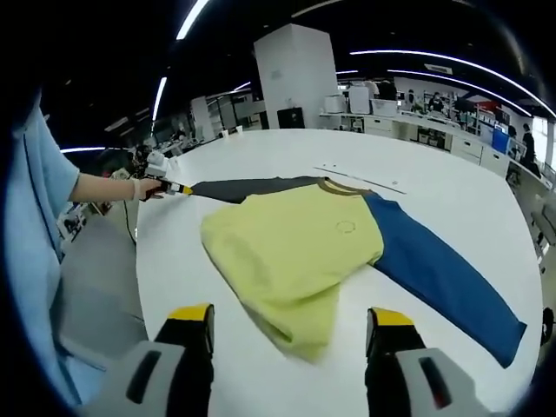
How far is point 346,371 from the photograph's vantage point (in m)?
0.132

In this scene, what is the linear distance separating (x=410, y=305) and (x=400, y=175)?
39.5 centimetres

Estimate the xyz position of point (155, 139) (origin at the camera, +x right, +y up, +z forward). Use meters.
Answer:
(-3.906, 2.450, 3.986)

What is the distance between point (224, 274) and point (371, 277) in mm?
211

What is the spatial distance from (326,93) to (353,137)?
7.771ft

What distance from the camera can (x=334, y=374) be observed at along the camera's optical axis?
0.132 m

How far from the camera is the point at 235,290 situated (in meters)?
0.232

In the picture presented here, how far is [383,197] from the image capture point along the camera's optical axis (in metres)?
0.366

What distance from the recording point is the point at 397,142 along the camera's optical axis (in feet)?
2.467

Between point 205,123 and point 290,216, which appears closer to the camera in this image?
point 290,216

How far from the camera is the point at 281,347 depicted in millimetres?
167

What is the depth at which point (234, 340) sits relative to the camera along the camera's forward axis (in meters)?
0.177

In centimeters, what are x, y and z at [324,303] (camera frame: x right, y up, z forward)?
(4.4, -9.7, 19.8)

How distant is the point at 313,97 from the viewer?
237.7 cm

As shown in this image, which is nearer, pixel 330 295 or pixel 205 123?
pixel 330 295

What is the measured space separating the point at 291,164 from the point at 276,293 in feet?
1.584

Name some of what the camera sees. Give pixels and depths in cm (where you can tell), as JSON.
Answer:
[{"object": "blue sleeve", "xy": [444, 281]}, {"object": "shirt", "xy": [296, 248], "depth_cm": 27.7}, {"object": "white pillar", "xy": [296, 78], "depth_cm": 219.0}]

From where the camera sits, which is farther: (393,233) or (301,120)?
(301,120)
